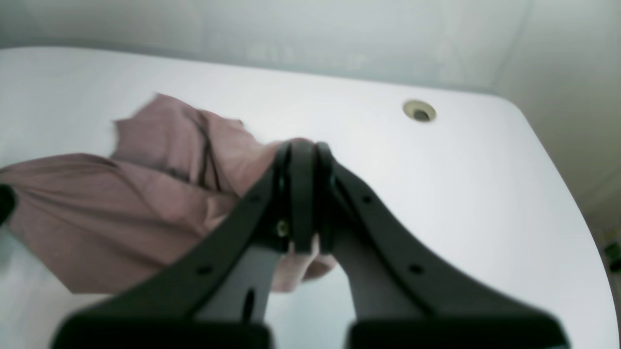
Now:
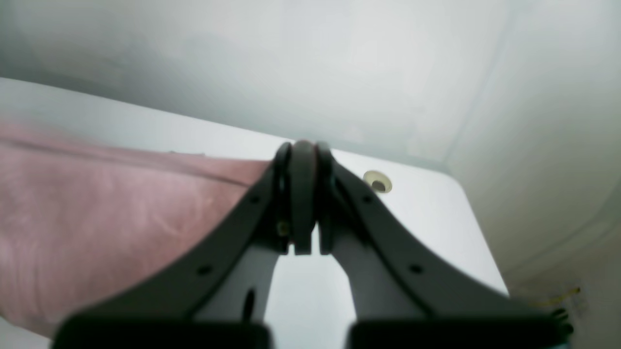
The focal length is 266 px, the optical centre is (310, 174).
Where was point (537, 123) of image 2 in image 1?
[614, 21]
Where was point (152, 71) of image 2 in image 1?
[159, 17]
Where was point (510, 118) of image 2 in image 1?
[579, 19]
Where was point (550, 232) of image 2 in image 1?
[617, 159]
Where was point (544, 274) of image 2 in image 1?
[605, 208]
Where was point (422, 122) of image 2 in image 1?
[468, 38]
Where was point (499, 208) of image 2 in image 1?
[558, 136]
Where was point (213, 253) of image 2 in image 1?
on the gripper
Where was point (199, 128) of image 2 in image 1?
[217, 73]
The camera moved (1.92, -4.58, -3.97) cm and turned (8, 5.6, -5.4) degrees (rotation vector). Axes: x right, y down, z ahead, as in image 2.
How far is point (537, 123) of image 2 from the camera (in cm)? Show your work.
Same point in image 1: (614, 21)
Lens distortion: too large to triangulate
Estimated depth ≈ 64.4 cm
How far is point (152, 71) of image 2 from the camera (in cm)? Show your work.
Same point in image 1: (159, 17)
Lens distortion: small
With the camera's turn undone = (159, 17) rotated by (-8, -5.6, 5.4) degrees = (149, 42)
Parallax in y = 42 - 71 = -29 px
Pixels from centre = 42 - 174 = -132 px
Depth = (focal length * move down - pixels from centre * move ahead) / parallax = (266 * (-4.58) - (-132) * (-3.97)) / (-29) = (-1218.28 - 524.04) / (-29) = -1742.32 / (-29) = 60.1 cm
